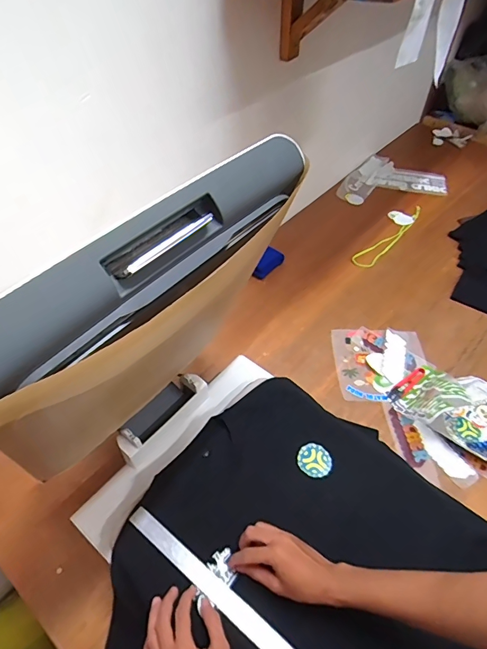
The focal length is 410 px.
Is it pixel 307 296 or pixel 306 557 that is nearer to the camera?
pixel 306 557

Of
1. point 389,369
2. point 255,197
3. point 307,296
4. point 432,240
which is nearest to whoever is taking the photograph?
point 255,197

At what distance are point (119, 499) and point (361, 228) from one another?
1050 millimetres

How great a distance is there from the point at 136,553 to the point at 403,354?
0.689 m

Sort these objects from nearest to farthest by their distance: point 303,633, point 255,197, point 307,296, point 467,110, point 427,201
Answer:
point 255,197, point 303,633, point 307,296, point 427,201, point 467,110

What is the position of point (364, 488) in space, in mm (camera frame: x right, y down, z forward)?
(194, 262, 659)

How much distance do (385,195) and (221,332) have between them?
2.520ft

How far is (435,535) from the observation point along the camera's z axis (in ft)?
2.031

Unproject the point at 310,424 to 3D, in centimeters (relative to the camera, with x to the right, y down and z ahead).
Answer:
(11.9, 17.5, 72.6)

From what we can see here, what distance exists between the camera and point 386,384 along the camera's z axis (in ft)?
2.996

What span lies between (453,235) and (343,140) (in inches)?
18.45

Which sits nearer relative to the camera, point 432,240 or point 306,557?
point 306,557

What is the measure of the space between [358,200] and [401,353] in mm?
595

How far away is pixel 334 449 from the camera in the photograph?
2.293ft

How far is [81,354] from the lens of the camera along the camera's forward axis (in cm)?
33.5

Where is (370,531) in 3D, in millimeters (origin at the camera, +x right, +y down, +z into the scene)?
(193, 315, 628)

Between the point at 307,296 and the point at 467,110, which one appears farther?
the point at 467,110

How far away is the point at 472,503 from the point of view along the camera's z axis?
76.5cm

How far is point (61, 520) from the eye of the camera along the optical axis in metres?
0.730

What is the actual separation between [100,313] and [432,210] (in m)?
1.297

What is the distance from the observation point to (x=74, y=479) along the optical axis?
2.540ft

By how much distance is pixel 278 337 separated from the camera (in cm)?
101.2

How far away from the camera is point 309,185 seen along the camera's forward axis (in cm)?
143.3
